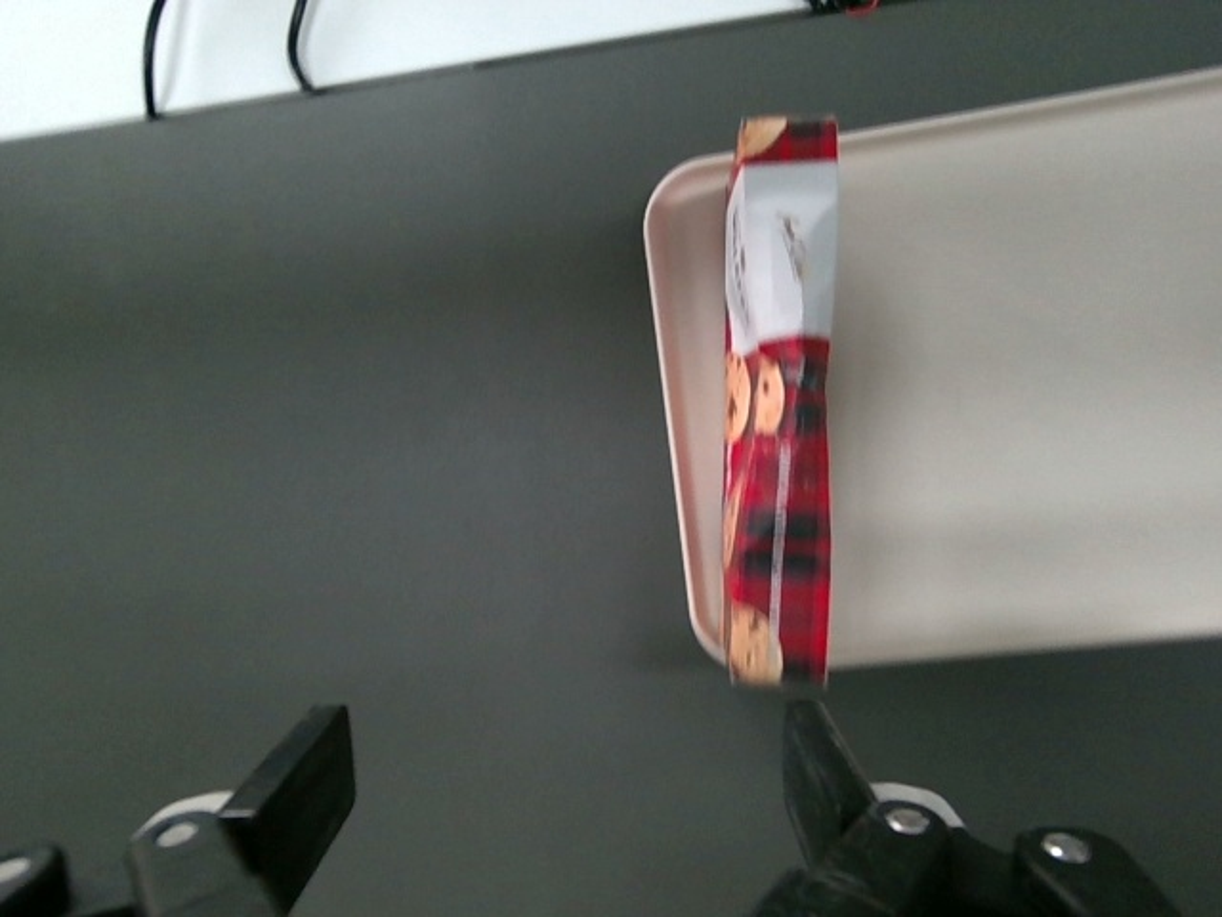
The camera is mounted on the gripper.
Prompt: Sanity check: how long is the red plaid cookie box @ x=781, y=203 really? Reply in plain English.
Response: My estimate is 0.237 m.

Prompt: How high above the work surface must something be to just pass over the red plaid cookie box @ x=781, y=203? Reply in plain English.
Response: It reaches 0.098 m.

